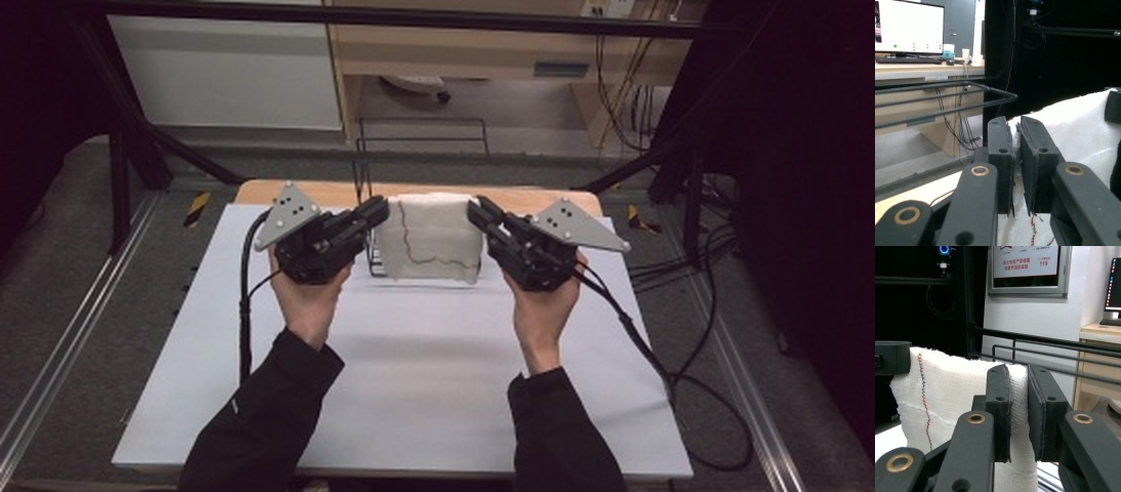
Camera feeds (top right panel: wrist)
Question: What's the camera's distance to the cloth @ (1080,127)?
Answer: It's 17.0cm away.

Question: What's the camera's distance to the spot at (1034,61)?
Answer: It's 148.1cm away.

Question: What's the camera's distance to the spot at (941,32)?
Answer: It's 169.5cm away.

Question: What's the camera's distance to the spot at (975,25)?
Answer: It's 509.9cm away.

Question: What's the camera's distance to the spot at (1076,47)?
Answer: It's 126.9cm away.

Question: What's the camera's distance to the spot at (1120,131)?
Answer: It's 18.4cm away.

